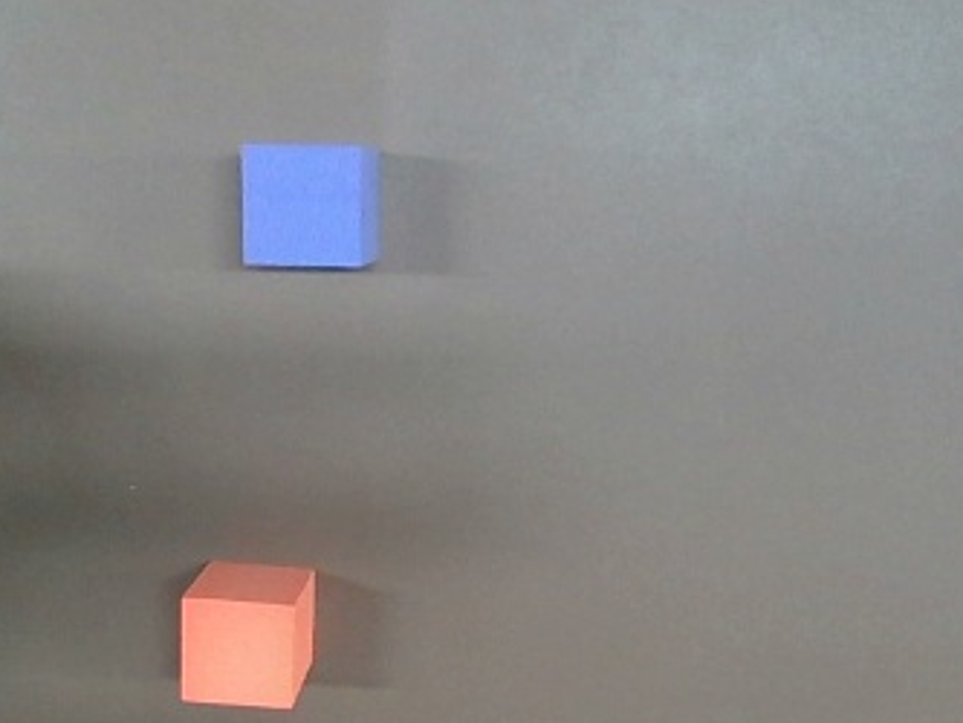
How wide is the orange block at [244, 629] where the fingers would close on it? No need to be exact.
About 0.07 m

Quick one: is the blue block at [307, 195] under 0.1 m wide? (yes/no)
Yes

Estimate the camera's range to the blue block at [307, 195]. No need to be exact.
About 0.55 m

How far is the blue block at [307, 195] away from the orange block at [244, 629]? No need to be exact.
About 0.23 m

